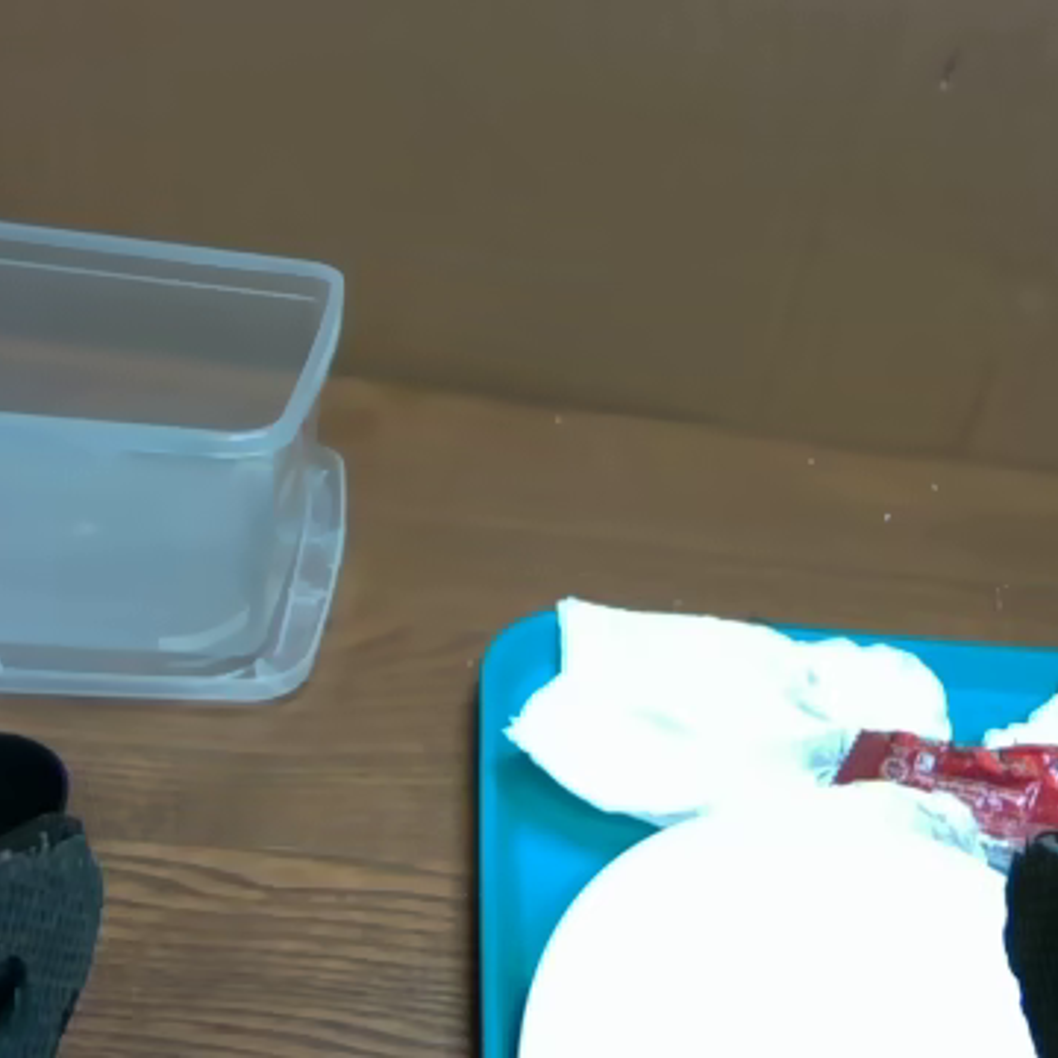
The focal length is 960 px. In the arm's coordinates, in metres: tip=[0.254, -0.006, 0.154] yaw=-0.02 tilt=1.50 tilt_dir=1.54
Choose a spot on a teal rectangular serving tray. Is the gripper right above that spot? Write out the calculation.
Teal rectangular serving tray: at (551, 839)
Going straight down, the gripper lands: below the image
Gap right in the image ≈ 0.024 m
Gap up in the image ≈ 0.150 m
Image right, in the arm's axes = (cos(yaw), sin(yaw)) = (cos(-0.02), sin(-0.02)) = (1.000, -0.020)
Image up, in the arm's axes = (-sin(yaw), cos(yaw)) = (0.020, 1.000)
Move = gap right × image right + gap up × image up = 0.024 × (1.000, -0.020) + 0.150 × (0.020, 1.000) = (0.027, 0.150) m
Target = tip + move = (0.254, -0.006) + (0.027, 0.150) = (0.281, 0.144) m
Distance to move = √(0.027² + 0.150²) = 0.152 m
Lined up (within 0.02 m)? 0.152 ≥ 0.02, so no
